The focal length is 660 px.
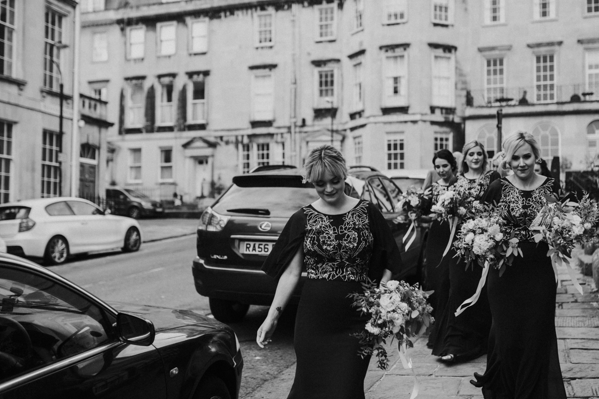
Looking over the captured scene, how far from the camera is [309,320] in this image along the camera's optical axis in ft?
11.8

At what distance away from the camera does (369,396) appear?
528 cm

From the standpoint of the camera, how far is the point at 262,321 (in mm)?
8363

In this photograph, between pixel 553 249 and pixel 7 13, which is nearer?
pixel 553 249

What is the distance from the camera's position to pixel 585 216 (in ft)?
13.9

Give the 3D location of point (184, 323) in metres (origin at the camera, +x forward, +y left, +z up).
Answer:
(4.09, 0.72, -0.77)

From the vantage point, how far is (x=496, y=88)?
3310 cm

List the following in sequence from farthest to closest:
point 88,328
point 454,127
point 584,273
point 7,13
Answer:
1. point 454,127
2. point 7,13
3. point 584,273
4. point 88,328

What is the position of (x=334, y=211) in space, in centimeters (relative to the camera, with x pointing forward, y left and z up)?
(371, -20, -7)

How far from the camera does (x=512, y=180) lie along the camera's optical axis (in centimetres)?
455

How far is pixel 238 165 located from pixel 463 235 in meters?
33.7

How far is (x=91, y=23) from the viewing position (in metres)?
41.5

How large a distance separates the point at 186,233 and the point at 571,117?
61.9 ft

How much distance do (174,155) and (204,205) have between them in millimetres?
4216

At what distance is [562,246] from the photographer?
409 cm

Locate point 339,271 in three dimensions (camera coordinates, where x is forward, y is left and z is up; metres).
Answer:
(3.61, -0.22, -0.40)

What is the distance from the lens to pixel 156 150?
130 feet

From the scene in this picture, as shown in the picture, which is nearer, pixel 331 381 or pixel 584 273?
pixel 331 381

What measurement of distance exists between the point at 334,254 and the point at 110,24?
40.8 metres

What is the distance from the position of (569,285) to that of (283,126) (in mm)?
27735

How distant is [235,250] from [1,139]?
1706 cm

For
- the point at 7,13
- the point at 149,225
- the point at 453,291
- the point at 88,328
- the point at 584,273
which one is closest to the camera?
the point at 88,328

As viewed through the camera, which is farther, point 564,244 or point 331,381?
point 564,244
